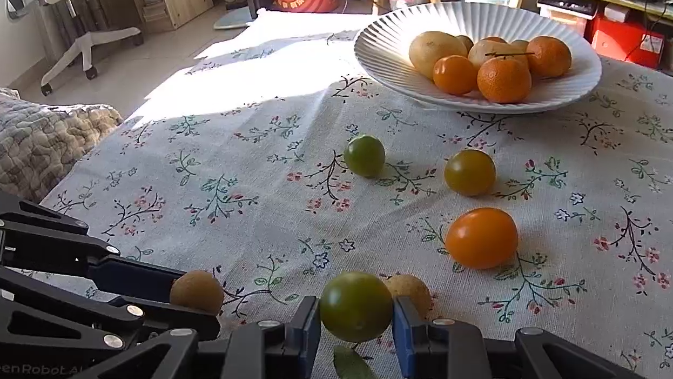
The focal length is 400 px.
Q1. Would pushing the orange at (x=483, y=238) to the right, as seen from the camera, move it toward the larger yellow-green fruit at (x=354, y=299)?
1. no
2. yes
A1. 1

Q2. Treating the picture as a map oriented with north at the top, which is further south: the larger yellow-green fruit at (x=354, y=299) or the orange at (x=483, y=238)?
1. the larger yellow-green fruit
2. the orange
A2. 1

Q3. If sunlight bounced off a mirror at the orange at (x=483, y=238) and landed on the larger yellow-green fruit at (x=354, y=299), which way in the frame would the reflected light travel, left or right?
1. left
2. right
A3. 1

